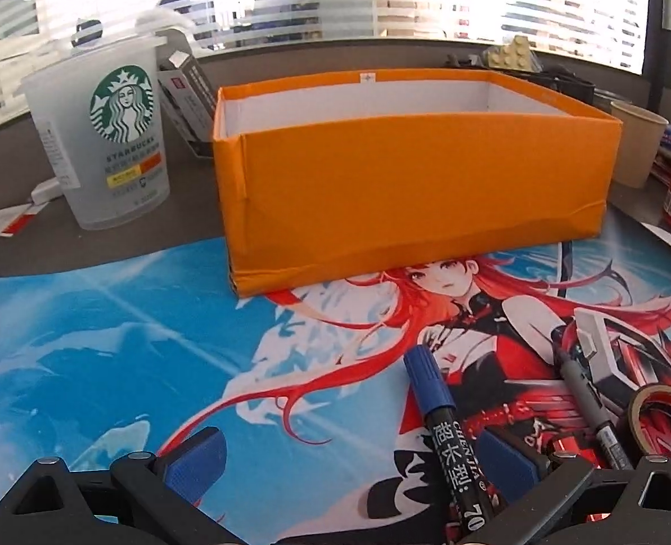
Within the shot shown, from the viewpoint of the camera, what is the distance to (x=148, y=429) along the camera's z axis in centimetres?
18.1

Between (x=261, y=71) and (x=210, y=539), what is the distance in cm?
52.8

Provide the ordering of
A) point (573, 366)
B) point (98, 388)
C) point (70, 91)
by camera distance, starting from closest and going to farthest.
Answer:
point (573, 366) → point (98, 388) → point (70, 91)

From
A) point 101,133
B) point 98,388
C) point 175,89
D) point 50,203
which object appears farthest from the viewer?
point 50,203

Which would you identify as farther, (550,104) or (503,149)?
(550,104)

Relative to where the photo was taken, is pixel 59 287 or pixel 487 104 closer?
pixel 59 287

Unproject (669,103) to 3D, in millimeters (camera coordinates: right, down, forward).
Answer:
(561, -318, 509)

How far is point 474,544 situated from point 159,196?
42.5cm

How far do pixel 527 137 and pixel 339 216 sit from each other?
0.129 m

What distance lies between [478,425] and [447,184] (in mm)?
141

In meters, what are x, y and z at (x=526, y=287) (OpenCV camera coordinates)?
(0.124, 0.007, 0.255)

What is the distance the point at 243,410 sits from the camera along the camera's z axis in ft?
0.623

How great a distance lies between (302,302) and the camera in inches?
10.03

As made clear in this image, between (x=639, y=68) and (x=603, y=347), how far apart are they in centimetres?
62.8

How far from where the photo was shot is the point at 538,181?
0.837 feet

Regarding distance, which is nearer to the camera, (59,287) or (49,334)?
(49,334)

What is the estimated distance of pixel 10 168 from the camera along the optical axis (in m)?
0.476

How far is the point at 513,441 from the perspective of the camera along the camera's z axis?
0.109 metres

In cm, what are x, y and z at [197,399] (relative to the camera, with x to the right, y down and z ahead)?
(-7.0, 6.2, 19.7)

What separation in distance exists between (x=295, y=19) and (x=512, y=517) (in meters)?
0.547

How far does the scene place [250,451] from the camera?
0.562 feet

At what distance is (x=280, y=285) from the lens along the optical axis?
260 mm

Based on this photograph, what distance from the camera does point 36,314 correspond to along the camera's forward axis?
0.265 meters
